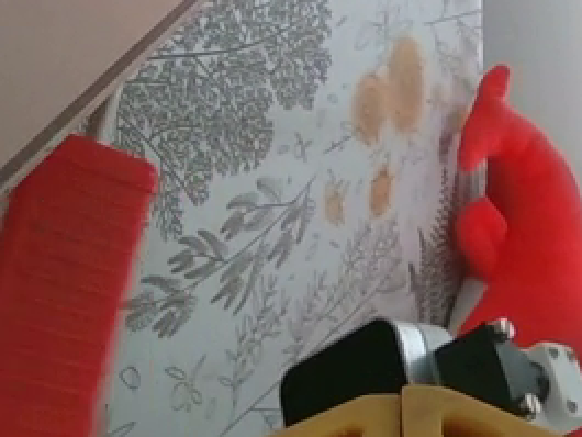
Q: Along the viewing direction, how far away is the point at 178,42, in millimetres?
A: approx. 252 millimetres
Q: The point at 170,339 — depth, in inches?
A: approx. 10.2 inches
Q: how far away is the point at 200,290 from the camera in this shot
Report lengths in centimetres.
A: approx. 27.1 centimetres
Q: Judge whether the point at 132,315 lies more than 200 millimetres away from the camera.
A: yes
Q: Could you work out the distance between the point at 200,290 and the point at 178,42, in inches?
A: approx. 3.0 inches
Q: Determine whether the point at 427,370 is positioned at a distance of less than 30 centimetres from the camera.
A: yes
